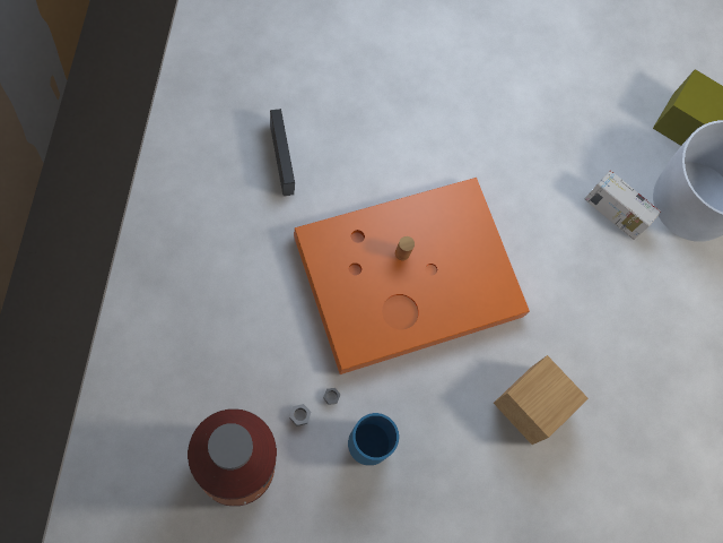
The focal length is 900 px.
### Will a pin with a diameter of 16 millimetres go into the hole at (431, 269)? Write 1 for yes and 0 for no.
0

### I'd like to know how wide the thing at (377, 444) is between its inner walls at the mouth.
around 33 millimetres

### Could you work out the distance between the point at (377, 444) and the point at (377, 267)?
around 151 millimetres

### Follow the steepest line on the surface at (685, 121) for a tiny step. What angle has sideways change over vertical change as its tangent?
around 0 degrees

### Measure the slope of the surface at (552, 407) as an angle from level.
around 0 degrees

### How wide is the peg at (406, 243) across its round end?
around 14 millimetres

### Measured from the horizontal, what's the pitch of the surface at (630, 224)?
around 90 degrees

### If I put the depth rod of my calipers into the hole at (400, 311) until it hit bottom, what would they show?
around 3 millimetres

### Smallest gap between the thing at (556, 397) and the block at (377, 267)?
around 44 millimetres

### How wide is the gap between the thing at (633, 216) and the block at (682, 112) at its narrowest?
around 89 millimetres

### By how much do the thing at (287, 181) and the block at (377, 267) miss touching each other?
around 37 millimetres

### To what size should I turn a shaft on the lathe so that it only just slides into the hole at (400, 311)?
around 32 millimetres

